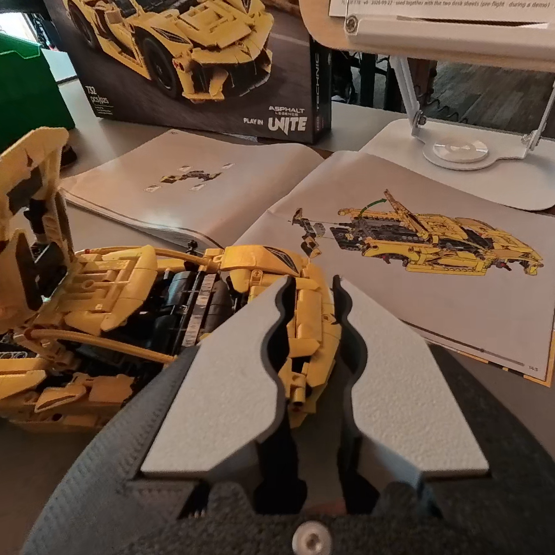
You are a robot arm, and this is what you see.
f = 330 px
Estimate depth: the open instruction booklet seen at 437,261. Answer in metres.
Approximately 0.271 metres.
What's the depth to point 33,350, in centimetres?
Approximately 19.2 centimetres.
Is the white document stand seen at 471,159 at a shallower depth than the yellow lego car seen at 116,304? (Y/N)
N.
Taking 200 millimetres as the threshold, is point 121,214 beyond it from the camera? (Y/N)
Y.
